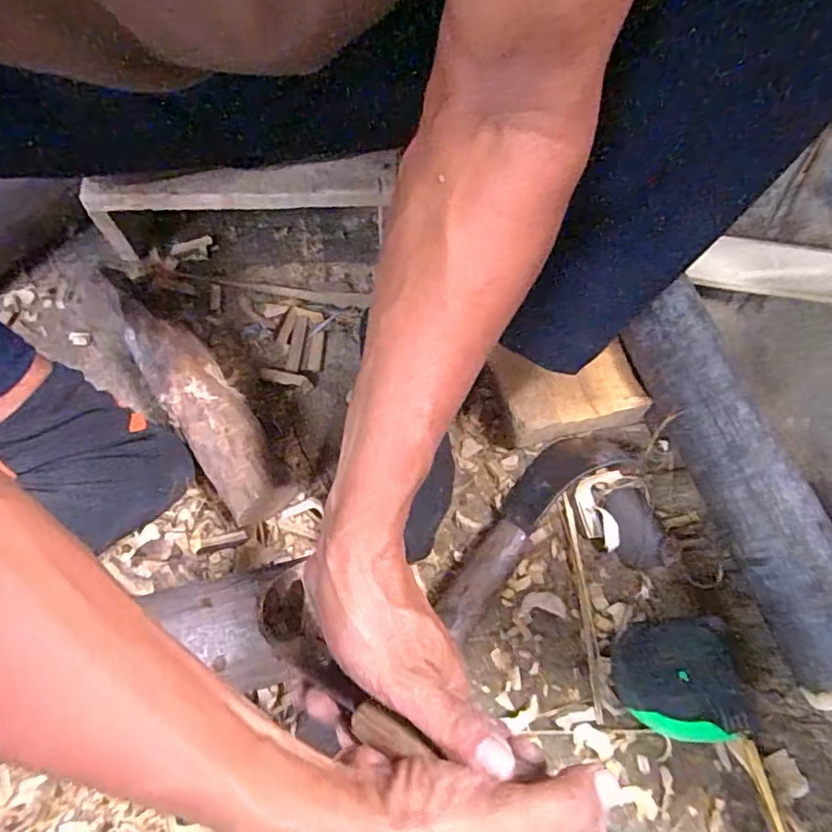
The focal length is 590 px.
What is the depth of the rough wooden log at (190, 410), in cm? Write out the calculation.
Edge pixels: (109, 268), (271, 518)
Actual span ≈ 26.3 cm
Apparent span = √((271 - 109)² + (518 - 268)²) = 298 px
Distance from the camera = focal length × actual span / apparent span = 590 × 26.3 / 298 = 52.1 cm
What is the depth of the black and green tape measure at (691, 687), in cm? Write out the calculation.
Edge pixels: (611, 679), (742, 679)
Actual span ≈ 9.3 cm
Apparent span = 742 - 611 = 131 px
Distance from the camera = focal length × actual span / apparent span = 590 × 9.3 / 131 = 41.9 cm
